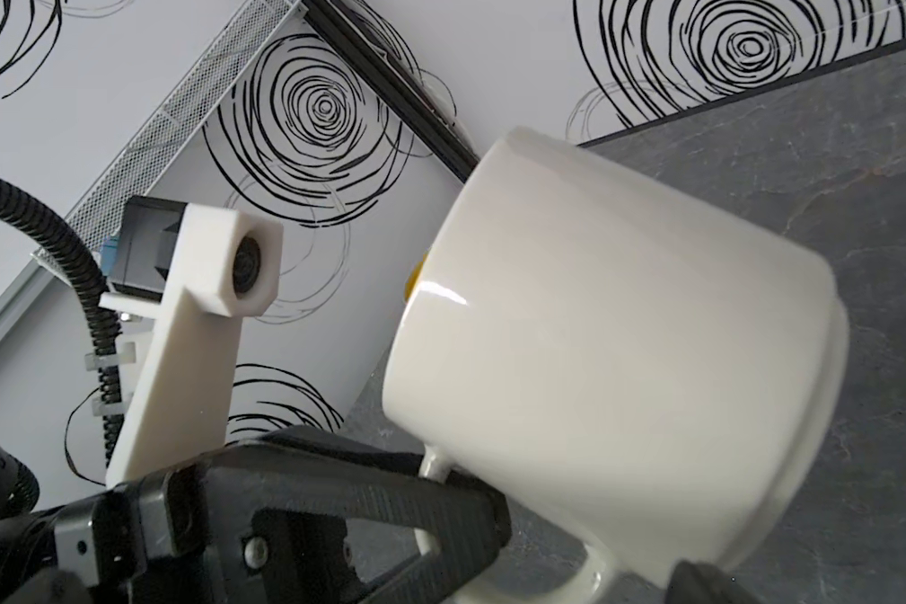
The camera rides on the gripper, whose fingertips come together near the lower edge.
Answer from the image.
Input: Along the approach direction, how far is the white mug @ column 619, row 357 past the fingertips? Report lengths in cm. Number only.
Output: 3
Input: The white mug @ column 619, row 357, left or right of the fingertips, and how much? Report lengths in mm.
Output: 47 to the right
